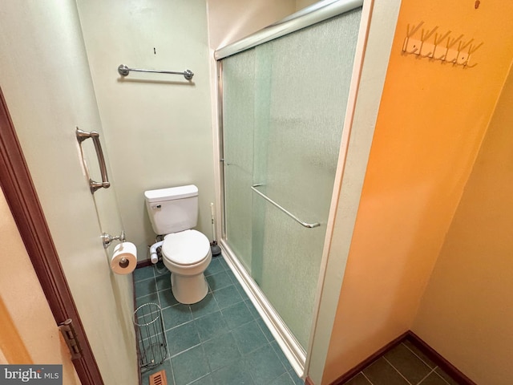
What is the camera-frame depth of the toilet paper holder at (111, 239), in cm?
89.0
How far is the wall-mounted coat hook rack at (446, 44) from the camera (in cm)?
66.9
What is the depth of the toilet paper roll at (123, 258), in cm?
87.5
